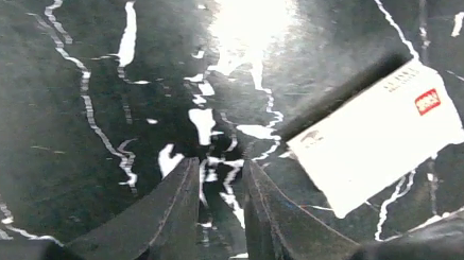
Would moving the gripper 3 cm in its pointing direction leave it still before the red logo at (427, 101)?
no
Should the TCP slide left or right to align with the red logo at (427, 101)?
right
